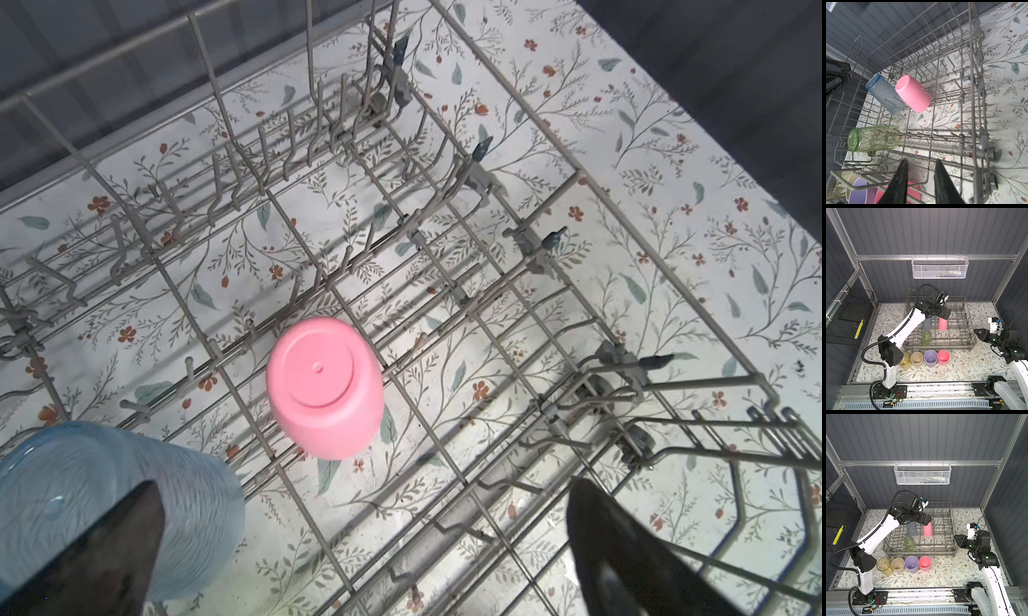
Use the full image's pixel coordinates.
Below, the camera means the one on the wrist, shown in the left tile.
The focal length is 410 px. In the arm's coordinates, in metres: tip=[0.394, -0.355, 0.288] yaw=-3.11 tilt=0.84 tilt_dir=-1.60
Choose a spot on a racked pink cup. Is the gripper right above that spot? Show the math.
Racked pink cup: pixel (323, 389)
Where the gripper would land: (340, 458)
Error right in the picture ≈ -0.013 m
Error up in the picture ≈ 0.038 m
Picture right, in the arm's axes = (cos(yaw), sin(yaw)) = (cos(-3.11), sin(-3.11)) = (-1.000, -0.032)
Picture up, in the arm's axes = (-sin(yaw), cos(yaw)) = (0.032, -1.000)
Move = error right × picture right + error up × picture up = -0.013 × (-1.000, -0.032) + 0.038 × (0.032, -1.000) = (0.014, -0.038) m
Goal = tip + move = (0.394, -0.355) + (0.014, -0.038) = (0.408, -0.393) m
Length of the move = √(0.014² + (-0.038)²) = 0.040 m
Lined up (within 0.02 m)? 0.040 ≥ 0.02, so no
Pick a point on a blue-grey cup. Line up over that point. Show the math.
Blue-grey cup: pixel (34, 511)
Where the gripper would land: (340, 458)
Error right in the picture ≈ -0.128 m
Error up in the picture ≈ -0.011 m
Picture right, in the arm's axes = (cos(yaw), sin(yaw)) = (cos(-3.11), sin(-3.11)) = (-1.000, -0.032)
Picture up, in the arm's axes = (-sin(yaw), cos(yaw)) = (0.032, -1.000)
Move = error right × picture right + error up × picture up = -0.128 × (-1.000, -0.032) + (-0.011) × (0.032, -1.000) = (0.128, 0.015) m
Goal = tip + move = (0.394, -0.355) + (0.128, 0.015) = (0.522, -0.340) m
Length of the move = √(0.128² + 0.015²) = 0.129 m
Lined up before the move (within 0.02 m)? 0.129 ≥ 0.02, so no
